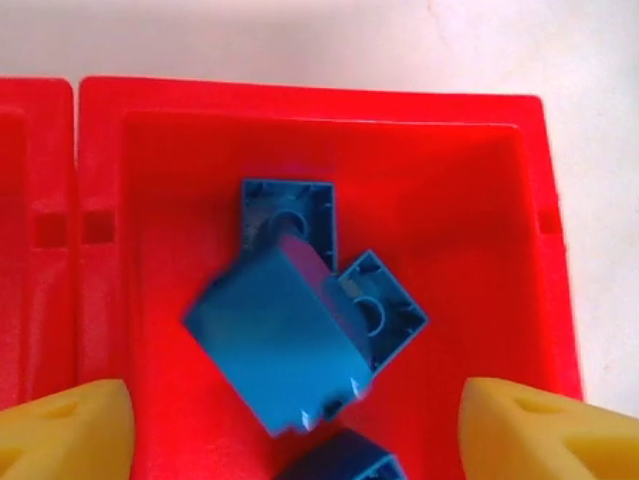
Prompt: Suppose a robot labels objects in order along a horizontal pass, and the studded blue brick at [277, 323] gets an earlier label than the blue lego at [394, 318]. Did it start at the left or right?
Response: left

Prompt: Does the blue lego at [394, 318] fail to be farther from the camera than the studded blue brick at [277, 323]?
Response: no

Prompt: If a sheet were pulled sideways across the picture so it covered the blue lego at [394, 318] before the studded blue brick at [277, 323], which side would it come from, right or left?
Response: right

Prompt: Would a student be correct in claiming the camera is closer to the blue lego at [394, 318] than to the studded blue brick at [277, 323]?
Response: no

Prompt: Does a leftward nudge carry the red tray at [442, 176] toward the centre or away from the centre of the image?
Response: toward the centre

